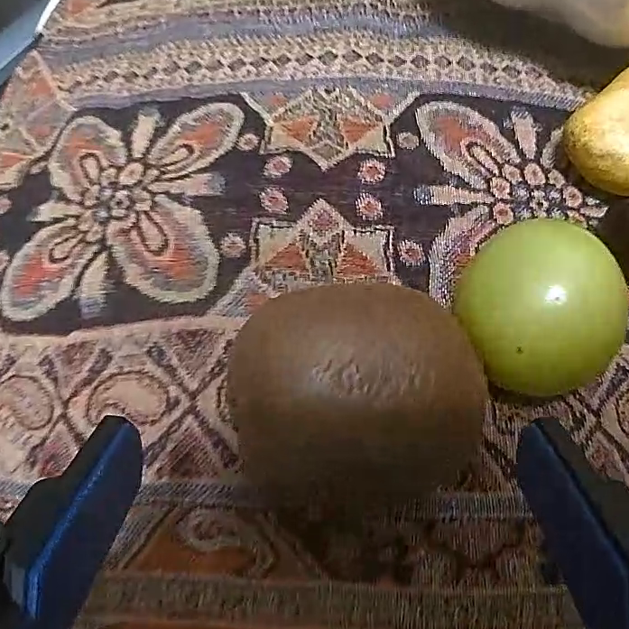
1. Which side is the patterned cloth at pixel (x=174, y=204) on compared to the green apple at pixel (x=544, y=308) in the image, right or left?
Left
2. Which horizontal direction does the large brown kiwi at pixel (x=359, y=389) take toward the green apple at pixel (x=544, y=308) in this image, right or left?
Right
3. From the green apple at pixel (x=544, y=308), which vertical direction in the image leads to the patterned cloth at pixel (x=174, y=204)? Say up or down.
Up
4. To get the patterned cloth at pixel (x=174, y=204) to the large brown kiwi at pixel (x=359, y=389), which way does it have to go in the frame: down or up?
Down
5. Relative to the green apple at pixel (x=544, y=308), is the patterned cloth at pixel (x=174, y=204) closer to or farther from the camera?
Farther
